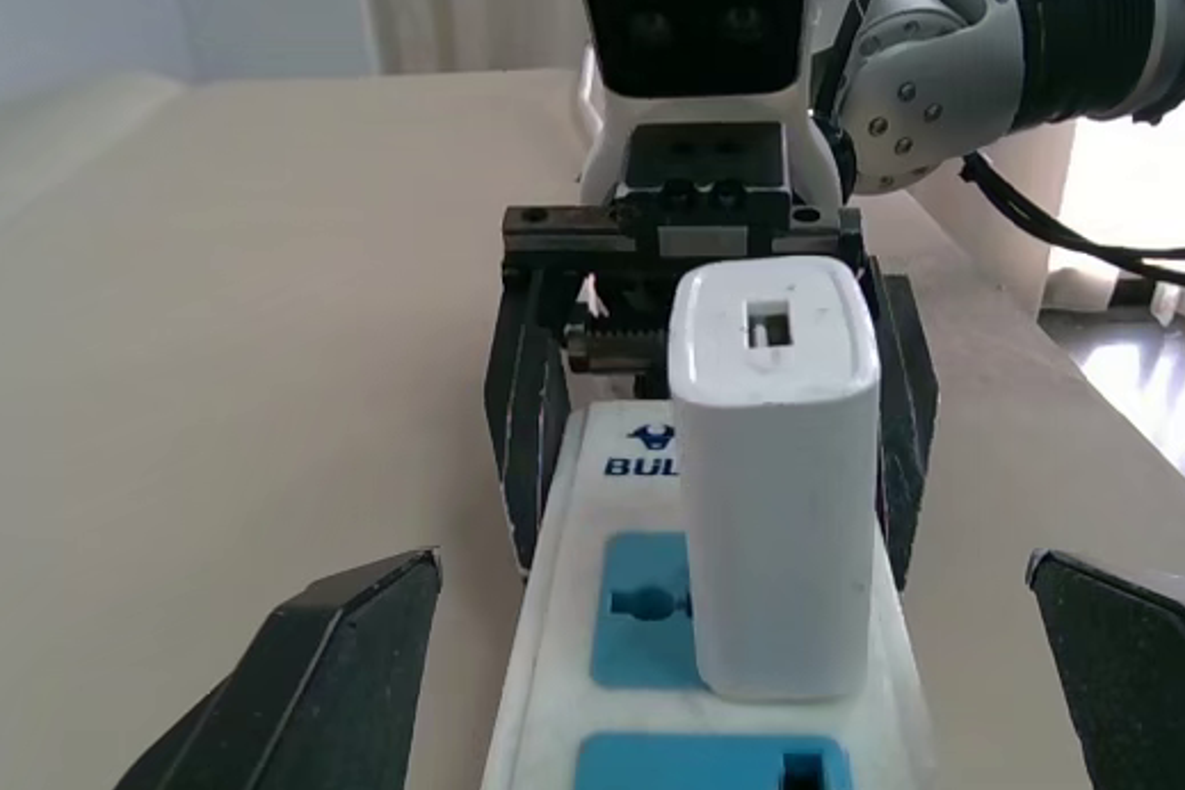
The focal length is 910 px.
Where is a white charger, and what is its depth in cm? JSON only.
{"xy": [772, 341], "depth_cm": 11.4}
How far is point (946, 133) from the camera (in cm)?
27.8
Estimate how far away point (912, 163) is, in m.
0.285
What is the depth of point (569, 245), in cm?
19.6
